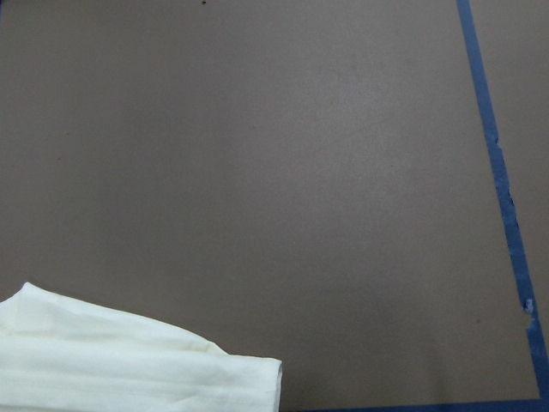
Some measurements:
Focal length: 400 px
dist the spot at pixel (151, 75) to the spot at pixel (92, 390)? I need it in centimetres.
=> Estimated: 23.7 cm.
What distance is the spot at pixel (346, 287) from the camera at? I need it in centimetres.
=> About 26.8 cm from the camera.
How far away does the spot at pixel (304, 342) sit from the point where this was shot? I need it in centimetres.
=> About 25.9 cm.
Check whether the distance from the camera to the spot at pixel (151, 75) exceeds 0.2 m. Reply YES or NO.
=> YES.
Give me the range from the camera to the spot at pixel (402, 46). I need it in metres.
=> Maybe 0.320 m.
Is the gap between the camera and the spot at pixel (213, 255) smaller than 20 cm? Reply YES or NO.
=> NO.
